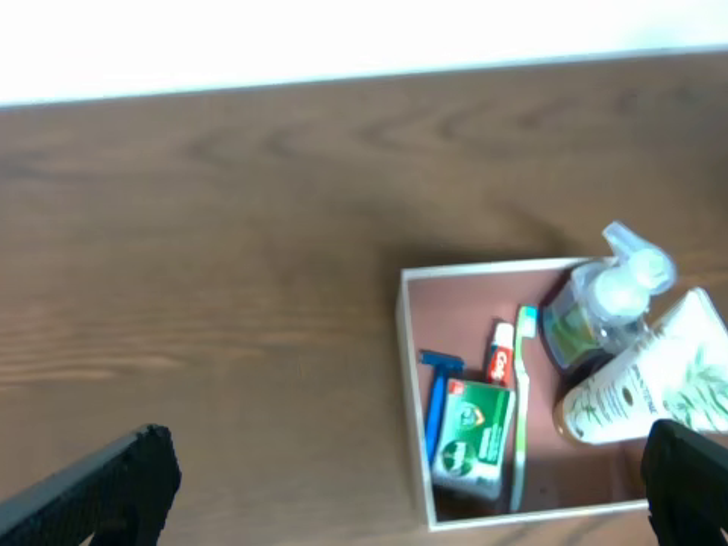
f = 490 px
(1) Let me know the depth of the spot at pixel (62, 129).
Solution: Looks like 584mm.
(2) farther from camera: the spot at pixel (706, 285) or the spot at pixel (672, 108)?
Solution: That would be the spot at pixel (672, 108).
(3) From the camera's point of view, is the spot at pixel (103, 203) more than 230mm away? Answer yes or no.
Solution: Yes.
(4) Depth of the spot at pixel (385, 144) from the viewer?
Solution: 577mm from the camera.
